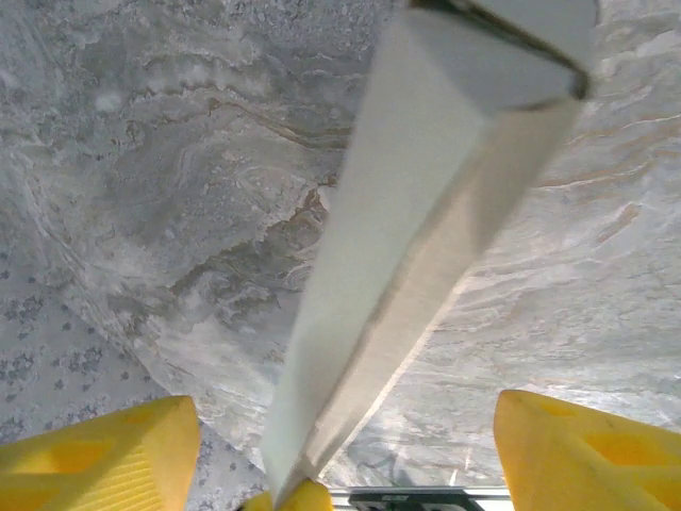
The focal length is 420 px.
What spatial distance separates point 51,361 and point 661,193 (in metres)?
0.730

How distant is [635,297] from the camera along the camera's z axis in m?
0.204

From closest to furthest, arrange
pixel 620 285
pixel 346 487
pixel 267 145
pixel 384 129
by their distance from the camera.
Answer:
1. pixel 384 129
2. pixel 620 285
3. pixel 267 145
4. pixel 346 487

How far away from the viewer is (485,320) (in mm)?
258

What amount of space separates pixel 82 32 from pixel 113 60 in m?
0.024

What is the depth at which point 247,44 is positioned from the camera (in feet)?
0.705

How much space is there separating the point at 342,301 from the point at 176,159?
0.851 feet

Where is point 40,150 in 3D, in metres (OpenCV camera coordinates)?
(-0.273, -0.095, 0.373)

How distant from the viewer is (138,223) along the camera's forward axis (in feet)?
1.224

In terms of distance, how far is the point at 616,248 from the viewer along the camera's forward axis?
193 millimetres

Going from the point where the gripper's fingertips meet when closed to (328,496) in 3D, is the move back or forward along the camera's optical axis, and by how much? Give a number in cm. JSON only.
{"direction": "forward", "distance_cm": 9.6}

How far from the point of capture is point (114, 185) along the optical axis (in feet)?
1.158

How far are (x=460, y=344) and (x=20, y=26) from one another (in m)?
0.372

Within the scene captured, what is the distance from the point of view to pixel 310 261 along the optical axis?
0.979 feet

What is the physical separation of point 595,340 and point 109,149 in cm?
36.3

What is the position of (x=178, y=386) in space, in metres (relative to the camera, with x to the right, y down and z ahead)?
(-0.239, 0.191, 0.602)

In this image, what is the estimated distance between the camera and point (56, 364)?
60.6 centimetres

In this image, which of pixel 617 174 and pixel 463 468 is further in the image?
pixel 463 468

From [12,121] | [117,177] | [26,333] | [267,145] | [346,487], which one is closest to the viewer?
[267,145]

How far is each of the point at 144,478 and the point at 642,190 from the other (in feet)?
0.662

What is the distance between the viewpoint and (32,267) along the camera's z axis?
57.2 centimetres

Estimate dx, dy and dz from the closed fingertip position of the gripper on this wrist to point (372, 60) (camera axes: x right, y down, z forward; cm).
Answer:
(1.3, -12.6, 9.8)

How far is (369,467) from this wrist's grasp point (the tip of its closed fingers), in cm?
43.3

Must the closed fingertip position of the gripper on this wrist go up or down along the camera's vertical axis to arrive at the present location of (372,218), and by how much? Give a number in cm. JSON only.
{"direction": "up", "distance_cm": 4.1}

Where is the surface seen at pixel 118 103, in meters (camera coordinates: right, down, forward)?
(-0.156, -0.106, 0.288)

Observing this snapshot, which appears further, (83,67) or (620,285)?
(83,67)

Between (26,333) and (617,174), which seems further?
(26,333)
